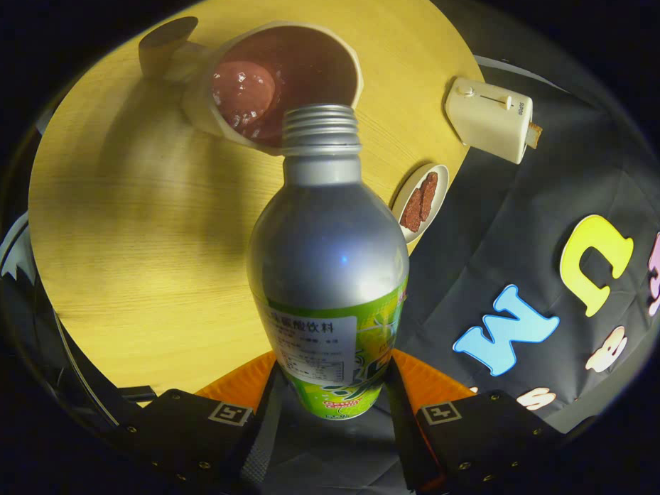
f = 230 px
1. Find the depth of the surface at x=288, y=339. A rough figure will do. Reply in plain English.
I'd estimate 8 cm.
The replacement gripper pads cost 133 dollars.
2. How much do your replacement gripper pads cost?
They cost 133 dollars.
3. Q: distance between the orange disc near x=425, y=383 and the surface at x=494, y=381? A rough figure will do. Reply in plain English.
roughly 84 cm
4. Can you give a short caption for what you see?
A gripper holds a silver and green bottle above a round wooden table with a bowl and a small dish.
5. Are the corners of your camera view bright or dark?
The corners are dark, with the scene showing inside a rounded fisheye-like view.
6. The small white dish near x=420, y=201 or the surface at x=463, y=403: which one is farther away from the camera? Reply in plain English.
The small white dish near x=420, y=201 is the more distant one.
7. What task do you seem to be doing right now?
Holding and moving a bottle
